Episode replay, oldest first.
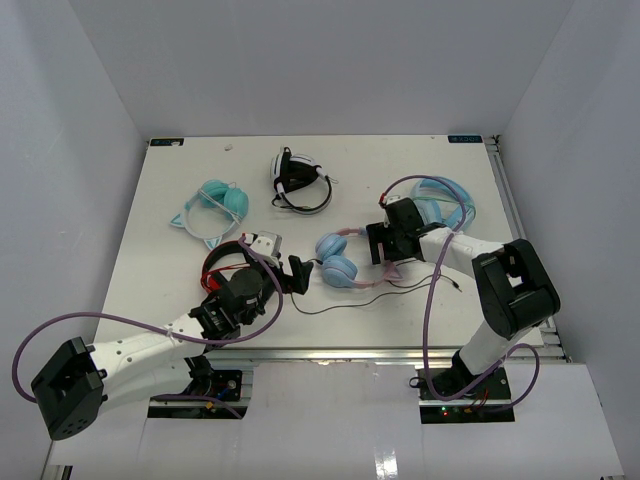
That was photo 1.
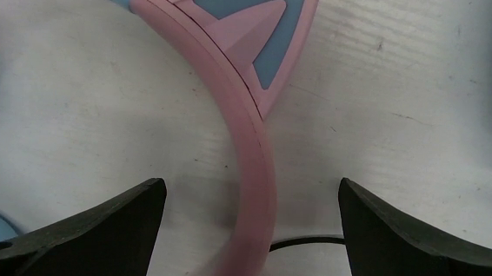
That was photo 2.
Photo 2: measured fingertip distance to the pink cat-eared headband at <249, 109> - 4.6 centimeters
